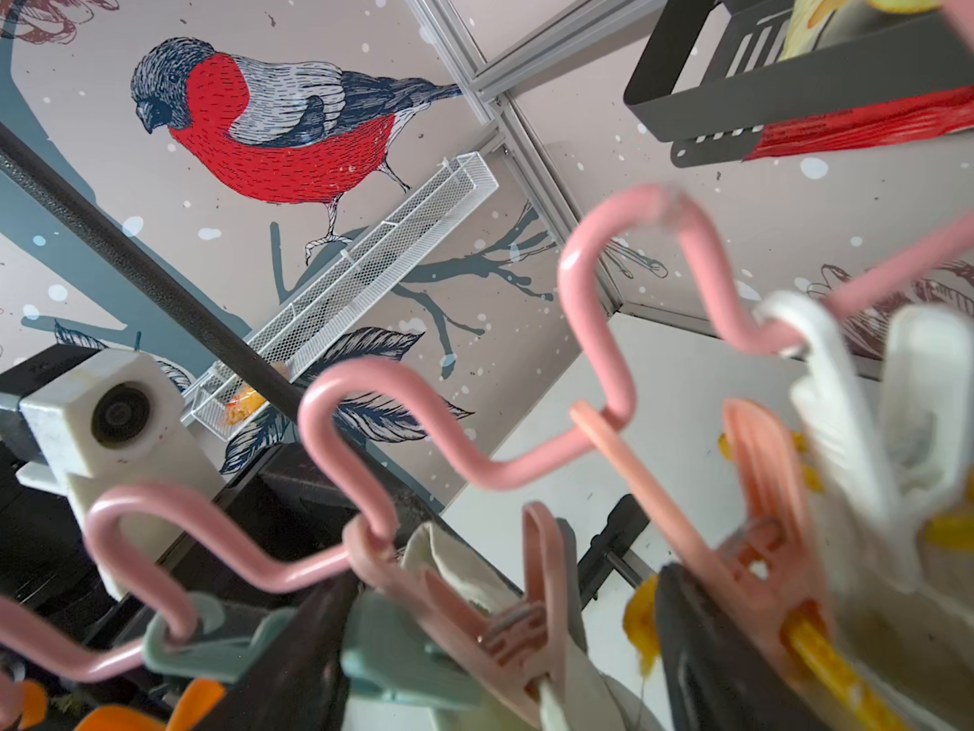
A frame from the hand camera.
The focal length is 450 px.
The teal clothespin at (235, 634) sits 8.4 cm from the gripper's fingertips.
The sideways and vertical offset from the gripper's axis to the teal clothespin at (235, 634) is 7.4 cm left and 3.8 cm down.
